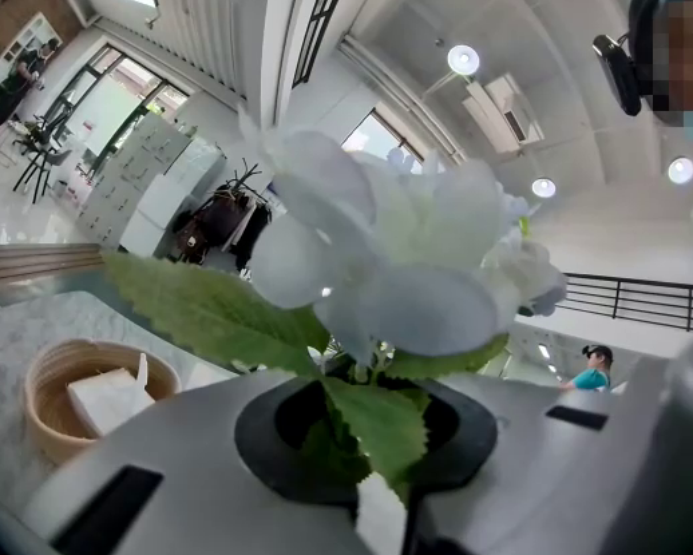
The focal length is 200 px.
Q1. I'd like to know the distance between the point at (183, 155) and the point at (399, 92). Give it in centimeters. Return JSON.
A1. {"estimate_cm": 382.8}

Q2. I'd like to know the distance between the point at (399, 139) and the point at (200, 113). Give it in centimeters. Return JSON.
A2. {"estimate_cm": 382.7}

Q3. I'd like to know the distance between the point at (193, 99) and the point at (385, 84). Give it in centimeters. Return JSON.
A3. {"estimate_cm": 341.8}

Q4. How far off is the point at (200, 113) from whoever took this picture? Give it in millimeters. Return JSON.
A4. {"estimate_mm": 2113}

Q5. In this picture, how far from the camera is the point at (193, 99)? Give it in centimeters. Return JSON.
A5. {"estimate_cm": 200.5}

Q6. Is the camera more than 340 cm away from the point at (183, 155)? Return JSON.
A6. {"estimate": false}

